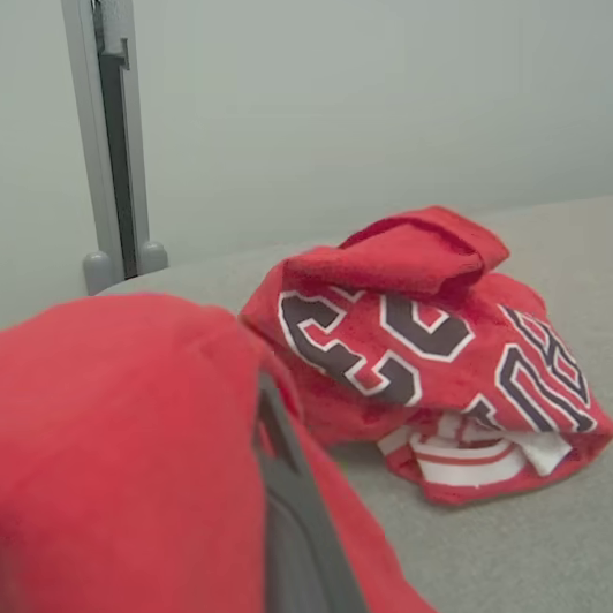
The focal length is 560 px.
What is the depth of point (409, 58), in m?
0.77
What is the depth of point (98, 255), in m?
0.77
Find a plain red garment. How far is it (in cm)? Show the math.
Pixel: (424, 353)
Edge pixels: (349, 237), (504, 495)
Apparent size = √((504 − 349)² + (495 − 237)²) = 301 px
True size ≈ 14.2 cm
Distance from the camera = focal length × true size / apparent size = 560 × 14.2 / 301 = 26.4 cm
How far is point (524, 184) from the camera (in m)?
0.99
